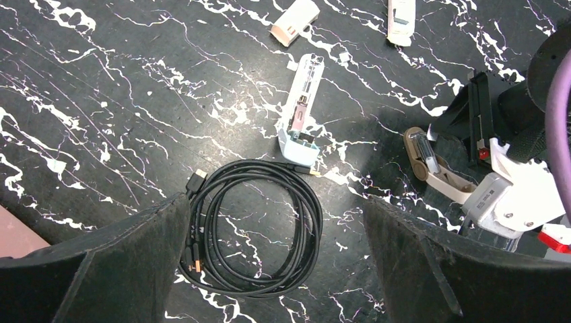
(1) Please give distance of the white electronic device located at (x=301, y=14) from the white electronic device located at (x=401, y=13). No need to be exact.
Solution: That's roughly 5 inches.
